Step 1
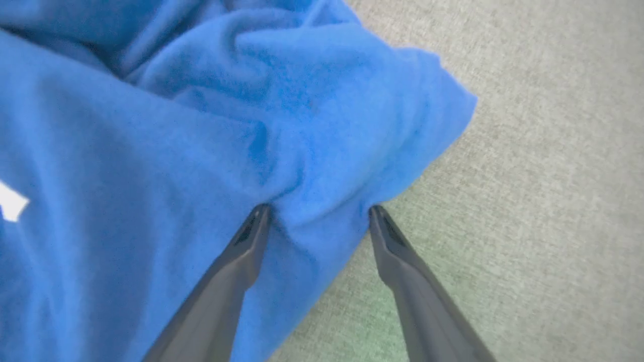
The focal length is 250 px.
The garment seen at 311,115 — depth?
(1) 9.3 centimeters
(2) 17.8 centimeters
1
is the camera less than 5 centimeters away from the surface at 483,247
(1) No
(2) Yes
1
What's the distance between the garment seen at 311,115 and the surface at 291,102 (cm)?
0.9 centimeters
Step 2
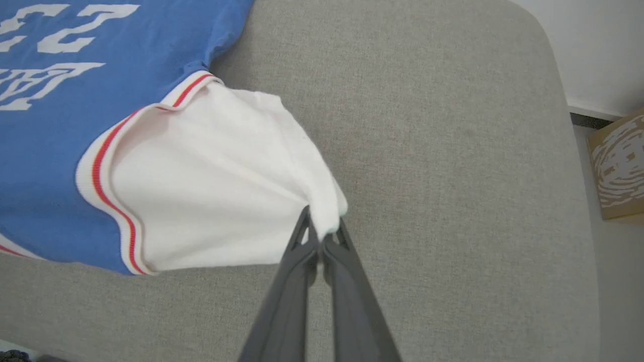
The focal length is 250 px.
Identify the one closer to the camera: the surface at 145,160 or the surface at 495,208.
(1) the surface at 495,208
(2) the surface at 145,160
2
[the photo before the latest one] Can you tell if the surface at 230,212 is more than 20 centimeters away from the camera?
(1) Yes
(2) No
2
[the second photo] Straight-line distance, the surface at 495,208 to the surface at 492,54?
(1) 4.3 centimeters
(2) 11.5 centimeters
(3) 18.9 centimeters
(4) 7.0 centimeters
3
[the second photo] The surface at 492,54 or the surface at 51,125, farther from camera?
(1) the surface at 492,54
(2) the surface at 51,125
1
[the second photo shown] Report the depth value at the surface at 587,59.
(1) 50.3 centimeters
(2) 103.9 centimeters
1
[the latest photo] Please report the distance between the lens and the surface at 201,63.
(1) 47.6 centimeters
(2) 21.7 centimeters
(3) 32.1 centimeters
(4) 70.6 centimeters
2
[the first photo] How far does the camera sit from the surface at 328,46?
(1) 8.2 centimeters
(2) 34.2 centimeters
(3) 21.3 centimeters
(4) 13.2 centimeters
1
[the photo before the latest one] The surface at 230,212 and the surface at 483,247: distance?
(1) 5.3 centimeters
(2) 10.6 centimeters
2
